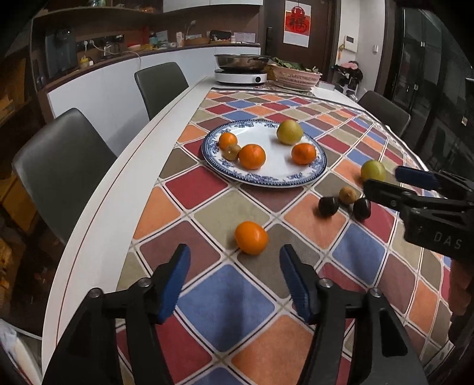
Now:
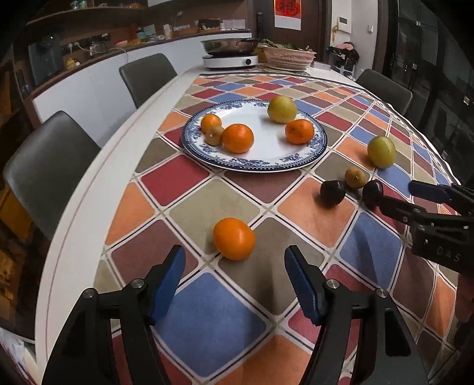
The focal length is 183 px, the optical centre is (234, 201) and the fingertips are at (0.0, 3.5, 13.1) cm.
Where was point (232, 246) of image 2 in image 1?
[251, 243]
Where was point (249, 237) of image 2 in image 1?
[264, 236]
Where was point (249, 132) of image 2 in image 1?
[262, 152]
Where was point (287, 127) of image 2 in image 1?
[294, 149]
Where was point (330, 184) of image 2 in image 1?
[327, 199]
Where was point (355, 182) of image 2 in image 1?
[347, 199]
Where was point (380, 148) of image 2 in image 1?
[371, 171]
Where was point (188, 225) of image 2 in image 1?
[211, 226]
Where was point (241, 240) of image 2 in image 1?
[258, 238]
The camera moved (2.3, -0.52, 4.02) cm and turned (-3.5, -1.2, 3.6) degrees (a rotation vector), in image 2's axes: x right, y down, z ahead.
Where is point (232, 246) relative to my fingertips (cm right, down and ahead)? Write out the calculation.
Match in image 1: (251, 243)
Lens distortion: small
Corrected for the turn = (251, 243) rotated by (3.5, 1.2, -3.6) degrees = (257, 230)
Disparity in x = 257 - 232 = 25 px
Pixels from centre = 257 - 234 = 23 px
Depth = (focal length * move right - pixels from centre * move ahead) / disparity = (183 * 2.3 - 23 * 4.02) / 25 = (420.9 - 92.46) / 25 = 328.44 / 25 = 13.1 cm
Right of the camera = (x - centre x) * depth / focal length = (232 - 234) * 13.1 / 183 = -0.1 cm
Down from the camera = (y - centre y) * depth / focal length = (246 - 201) * 13.1 / 183 = 3.2 cm
From the fingertips = (right, down, depth) - fingertips = (-0.1, 3.2, 13.1) - (0.0, 3.5, 13.1) = (-0.1, -0.3, 0.0) cm
Would closing now pinch that exact spot? yes
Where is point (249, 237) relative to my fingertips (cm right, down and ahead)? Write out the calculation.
Match in image 1: (264, 236)
Lens distortion: small
Corrected for the turn = (264, 236) rotated by (3.5, 1.2, -3.6) degrees = (269, 223)
Disparity in x = 269 - 249 = 20 px
Pixels from centre = 269 - 234 = 35 px
Depth = (focal length * move right - pixels from centre * move ahead) / disparity = (183 * 2.3 - 35 * 4.02) / 20 = (420.9 - 140.7) / 20 = 280.2 / 20 = 14.0 cm
Right of the camera = (x - centre x) * depth / focal length = (249 - 234) * 14.0 / 183 = 1.1 cm
Down from the camera = (y - centre y) * depth / focal length = (237 - 201) * 14.0 / 183 = 2.8 cm
From the fingertips = (right, down, depth) - fingertips = (1.1, 2.8, 14.0) - (0.0, 3.5, 13.1) = (1.1, -0.7, 0.9) cm
Would closing now pinch that exact spot? maybe
